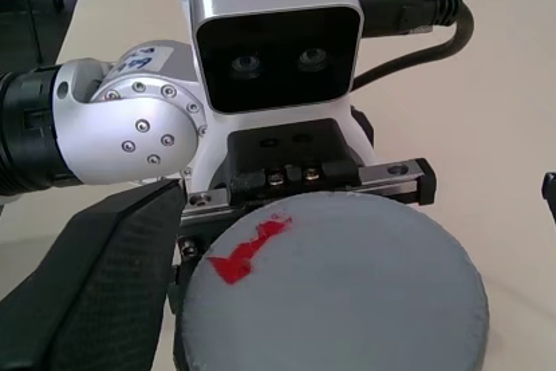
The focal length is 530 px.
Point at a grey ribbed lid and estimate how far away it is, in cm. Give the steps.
Pixel: (336, 358)
Endpoints: (182, 330), (487, 330)
Apparent size = 487 - 182 = 305 px
True size ≈ 4.4 cm
Depth = focal length × true size / apparent size = 530 × 4.4 / 305 = 7.6 cm
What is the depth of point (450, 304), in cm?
7.9
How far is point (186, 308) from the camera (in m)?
0.081
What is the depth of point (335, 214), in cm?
9.0
